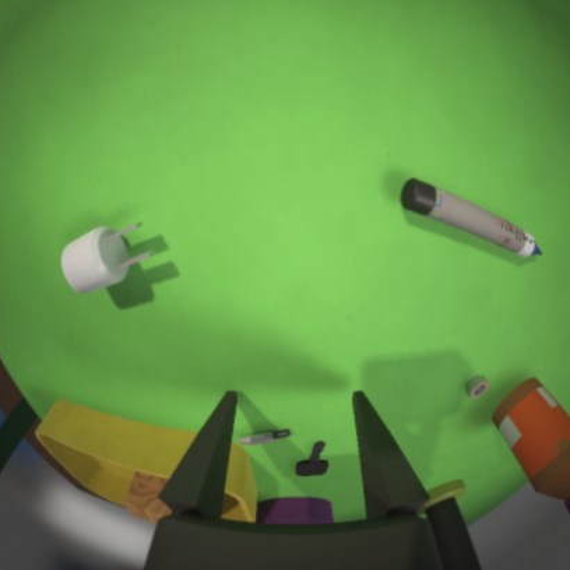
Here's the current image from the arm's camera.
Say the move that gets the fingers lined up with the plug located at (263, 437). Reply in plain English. Adjust 0.8 inches left and 1.6 inches down.
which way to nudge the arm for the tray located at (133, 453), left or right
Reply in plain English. From what I can see, left.
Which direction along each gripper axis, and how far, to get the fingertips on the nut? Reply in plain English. To get to the nut: 5.0 inches right, 0.5 inches down and 0.2 inches forward.
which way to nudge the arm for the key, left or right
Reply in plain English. Right, no doubt.
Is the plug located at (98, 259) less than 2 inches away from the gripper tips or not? No.
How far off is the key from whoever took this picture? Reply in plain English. 6.6 inches from the camera.
